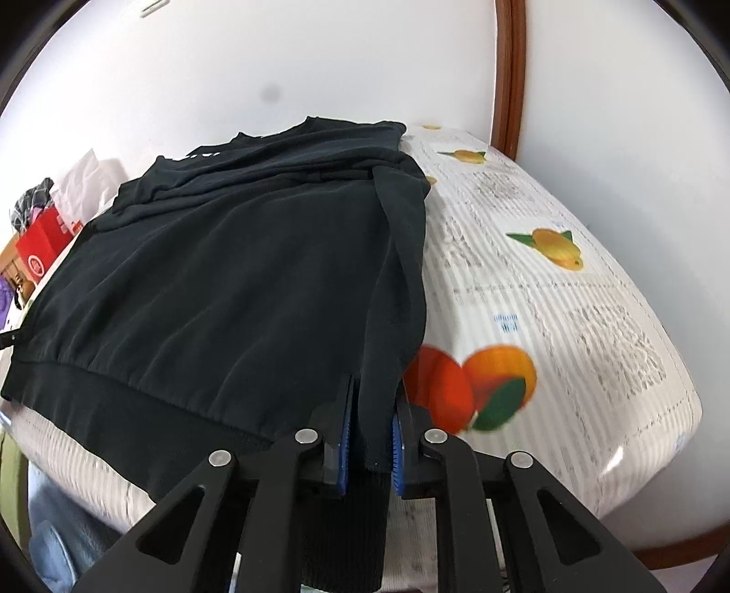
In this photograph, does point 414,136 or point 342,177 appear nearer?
point 342,177

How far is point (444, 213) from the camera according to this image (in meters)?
0.241

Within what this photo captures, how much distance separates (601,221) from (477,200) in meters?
0.266

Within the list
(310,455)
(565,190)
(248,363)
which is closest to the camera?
(310,455)

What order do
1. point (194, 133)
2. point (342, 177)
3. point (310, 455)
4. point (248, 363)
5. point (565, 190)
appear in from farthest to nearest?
1. point (194, 133)
2. point (565, 190)
3. point (342, 177)
4. point (248, 363)
5. point (310, 455)

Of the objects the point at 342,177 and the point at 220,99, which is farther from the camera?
the point at 220,99

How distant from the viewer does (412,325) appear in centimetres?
13.4

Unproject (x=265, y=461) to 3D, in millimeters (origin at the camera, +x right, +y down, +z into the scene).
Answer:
(-28, 39, 64)

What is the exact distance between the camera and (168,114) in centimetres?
43.2

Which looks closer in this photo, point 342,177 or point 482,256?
point 482,256

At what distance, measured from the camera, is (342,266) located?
175 millimetres

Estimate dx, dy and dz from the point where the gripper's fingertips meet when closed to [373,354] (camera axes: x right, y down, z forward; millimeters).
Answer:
(0, -19, -11)

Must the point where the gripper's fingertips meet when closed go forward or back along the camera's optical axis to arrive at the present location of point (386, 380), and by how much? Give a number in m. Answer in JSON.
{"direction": "back", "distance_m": 0.021}

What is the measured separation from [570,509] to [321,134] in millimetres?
478

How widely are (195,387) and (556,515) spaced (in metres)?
0.157

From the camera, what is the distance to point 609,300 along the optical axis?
0.540ft

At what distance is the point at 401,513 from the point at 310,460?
2.16 inches

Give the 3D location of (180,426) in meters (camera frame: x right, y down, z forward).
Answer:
(-0.093, 0.056, 0.107)

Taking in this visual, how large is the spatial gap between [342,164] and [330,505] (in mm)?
295

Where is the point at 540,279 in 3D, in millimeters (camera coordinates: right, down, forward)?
(125, -24, 180)

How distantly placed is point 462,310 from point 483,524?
0.131m

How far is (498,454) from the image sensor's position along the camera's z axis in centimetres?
10.5

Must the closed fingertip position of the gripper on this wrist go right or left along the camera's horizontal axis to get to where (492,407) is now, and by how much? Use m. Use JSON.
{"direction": "right", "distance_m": 0.057}

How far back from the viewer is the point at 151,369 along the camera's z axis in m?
0.126

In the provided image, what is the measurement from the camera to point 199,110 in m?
0.449

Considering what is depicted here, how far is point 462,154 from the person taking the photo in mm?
376

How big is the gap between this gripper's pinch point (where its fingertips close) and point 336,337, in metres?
0.032
